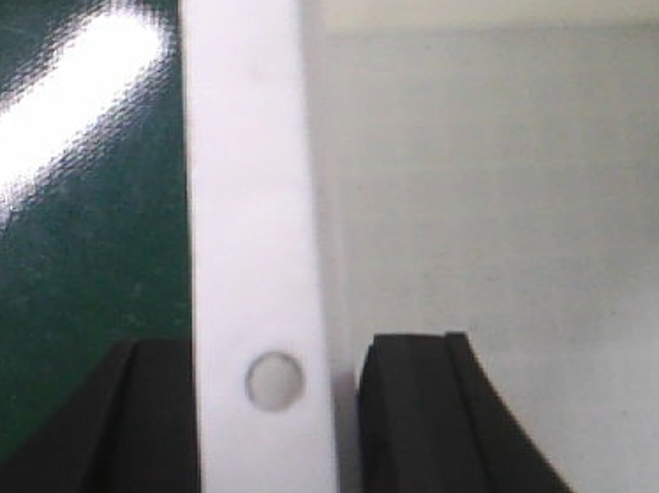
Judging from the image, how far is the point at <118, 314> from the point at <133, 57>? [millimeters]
104 mm
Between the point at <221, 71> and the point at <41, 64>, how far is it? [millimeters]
264 mm
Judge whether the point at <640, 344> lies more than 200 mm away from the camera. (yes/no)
yes
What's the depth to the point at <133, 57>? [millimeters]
344 mm
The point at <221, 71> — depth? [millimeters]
101 mm
